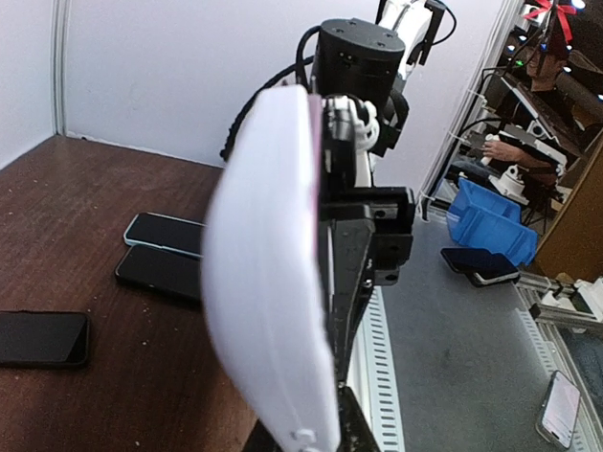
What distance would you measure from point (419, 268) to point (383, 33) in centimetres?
48.5

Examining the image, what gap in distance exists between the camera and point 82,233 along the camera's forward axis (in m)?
0.436

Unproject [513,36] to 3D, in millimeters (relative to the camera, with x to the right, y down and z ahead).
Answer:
(477, -434, 535)

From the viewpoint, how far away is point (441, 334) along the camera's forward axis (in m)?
0.459

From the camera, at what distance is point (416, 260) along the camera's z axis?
608mm

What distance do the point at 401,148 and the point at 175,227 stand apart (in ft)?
1.753

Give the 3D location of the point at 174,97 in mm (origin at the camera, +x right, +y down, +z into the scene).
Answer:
(-302, -307, 686)

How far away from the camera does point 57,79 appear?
0.628 meters

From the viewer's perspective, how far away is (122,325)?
34.0cm

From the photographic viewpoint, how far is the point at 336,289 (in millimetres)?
148

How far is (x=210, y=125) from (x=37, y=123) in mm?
478

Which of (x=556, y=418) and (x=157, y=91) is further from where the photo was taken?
(x=157, y=91)

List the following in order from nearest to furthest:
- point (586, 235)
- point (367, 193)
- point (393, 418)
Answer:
point (367, 193), point (393, 418), point (586, 235)

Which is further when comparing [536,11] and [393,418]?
[536,11]

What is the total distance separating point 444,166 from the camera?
2.380 ft

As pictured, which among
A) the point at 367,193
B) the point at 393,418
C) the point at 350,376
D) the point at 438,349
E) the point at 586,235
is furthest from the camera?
the point at 586,235

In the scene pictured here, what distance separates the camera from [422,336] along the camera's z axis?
1.470 feet

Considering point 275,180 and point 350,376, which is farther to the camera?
point 350,376

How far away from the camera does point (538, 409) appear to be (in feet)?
1.178

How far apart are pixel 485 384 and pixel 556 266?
289.8 centimetres

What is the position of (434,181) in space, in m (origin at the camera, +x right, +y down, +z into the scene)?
(0.333, -0.113, 0.759)

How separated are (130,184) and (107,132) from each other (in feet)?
0.983

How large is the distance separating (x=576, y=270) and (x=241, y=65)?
314.6cm
